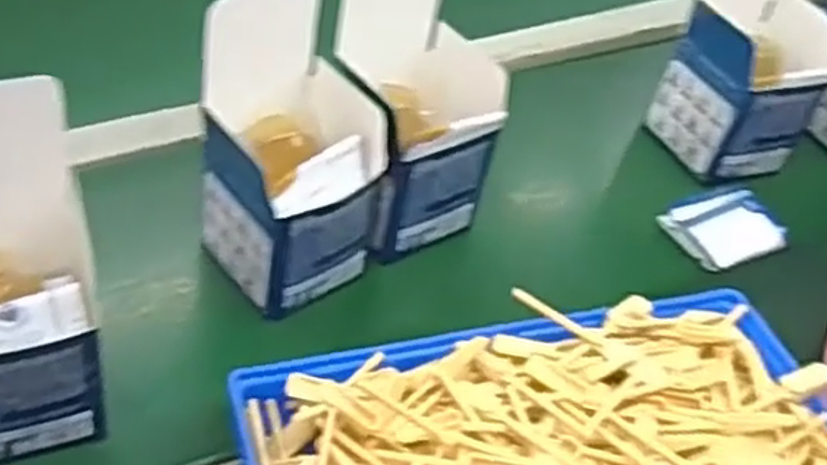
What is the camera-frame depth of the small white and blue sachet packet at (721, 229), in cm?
66.4
